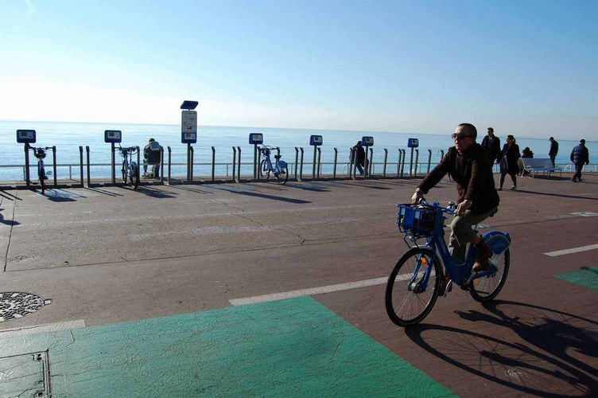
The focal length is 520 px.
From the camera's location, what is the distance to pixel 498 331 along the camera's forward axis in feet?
16.1

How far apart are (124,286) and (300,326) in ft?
7.39

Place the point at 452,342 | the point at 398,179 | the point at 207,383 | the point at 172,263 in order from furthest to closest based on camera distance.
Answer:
the point at 398,179, the point at 172,263, the point at 452,342, the point at 207,383

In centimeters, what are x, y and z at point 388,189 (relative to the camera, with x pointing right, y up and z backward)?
(287, 32, -1669)

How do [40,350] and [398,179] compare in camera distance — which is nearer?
[40,350]

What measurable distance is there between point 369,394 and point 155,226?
641cm

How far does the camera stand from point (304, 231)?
30.3 feet

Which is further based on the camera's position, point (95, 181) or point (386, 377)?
point (95, 181)

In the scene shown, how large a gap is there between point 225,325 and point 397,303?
1601 millimetres

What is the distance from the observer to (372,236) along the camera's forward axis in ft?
29.8

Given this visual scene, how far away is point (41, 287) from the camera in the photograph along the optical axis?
5727 millimetres

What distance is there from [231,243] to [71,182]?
28.6 ft

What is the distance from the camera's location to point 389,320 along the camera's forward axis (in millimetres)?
5047

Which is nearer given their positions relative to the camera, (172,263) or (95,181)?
(172,263)

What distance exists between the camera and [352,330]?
4.75 m

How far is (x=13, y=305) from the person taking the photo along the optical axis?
5.15 metres

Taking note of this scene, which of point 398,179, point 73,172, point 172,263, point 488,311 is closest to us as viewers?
point 488,311

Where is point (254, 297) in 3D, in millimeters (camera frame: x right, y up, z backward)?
(-473, -1052, -5578)

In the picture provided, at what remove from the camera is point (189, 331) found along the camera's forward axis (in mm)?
4637

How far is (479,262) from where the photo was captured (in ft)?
17.3

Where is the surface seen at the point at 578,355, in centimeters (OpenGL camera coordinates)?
(239, -133, -445)

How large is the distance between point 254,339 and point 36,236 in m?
5.27

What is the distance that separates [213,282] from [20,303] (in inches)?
78.5
